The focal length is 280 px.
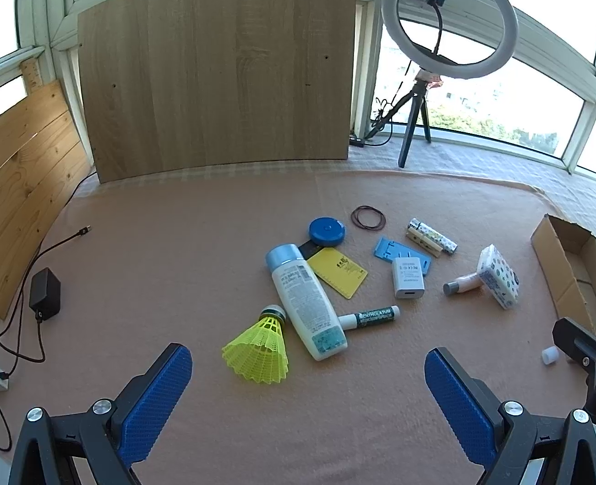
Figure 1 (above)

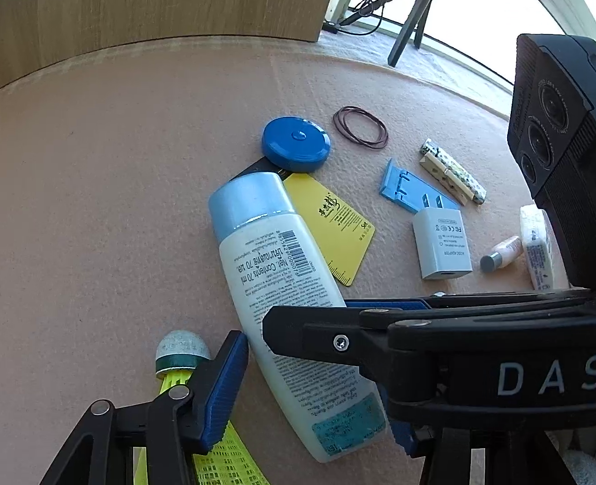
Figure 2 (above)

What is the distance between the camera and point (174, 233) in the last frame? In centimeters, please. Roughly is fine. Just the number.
15

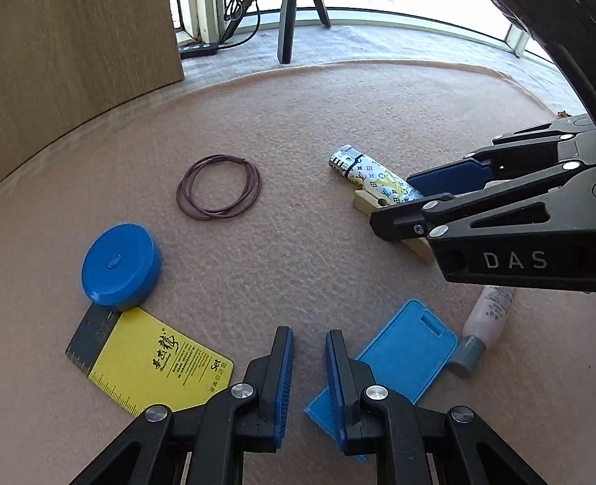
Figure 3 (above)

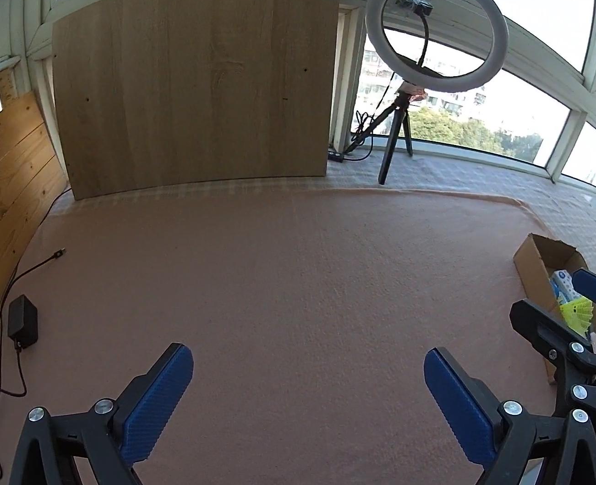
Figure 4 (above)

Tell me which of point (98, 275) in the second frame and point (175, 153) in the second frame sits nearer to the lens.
point (98, 275) in the second frame

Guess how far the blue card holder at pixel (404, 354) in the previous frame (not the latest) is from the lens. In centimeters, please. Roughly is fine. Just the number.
11

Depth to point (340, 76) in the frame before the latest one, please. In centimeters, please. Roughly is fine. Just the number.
26

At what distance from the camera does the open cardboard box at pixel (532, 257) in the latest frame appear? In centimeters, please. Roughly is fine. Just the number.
35

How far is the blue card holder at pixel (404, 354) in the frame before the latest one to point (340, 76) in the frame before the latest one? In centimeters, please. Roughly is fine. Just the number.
27

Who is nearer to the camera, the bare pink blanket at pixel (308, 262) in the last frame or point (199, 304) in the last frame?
point (199, 304) in the last frame

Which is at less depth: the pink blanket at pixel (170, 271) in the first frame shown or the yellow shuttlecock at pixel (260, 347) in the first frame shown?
yellow shuttlecock

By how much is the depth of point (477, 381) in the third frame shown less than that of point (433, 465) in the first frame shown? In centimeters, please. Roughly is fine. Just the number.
7

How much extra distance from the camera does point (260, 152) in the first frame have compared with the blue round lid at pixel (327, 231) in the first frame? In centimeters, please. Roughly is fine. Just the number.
15

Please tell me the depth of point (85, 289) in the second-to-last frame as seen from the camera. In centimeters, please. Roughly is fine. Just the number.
12

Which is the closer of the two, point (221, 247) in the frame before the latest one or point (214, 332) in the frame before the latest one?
point (214, 332) in the frame before the latest one

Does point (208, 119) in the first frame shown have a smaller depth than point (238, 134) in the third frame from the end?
no

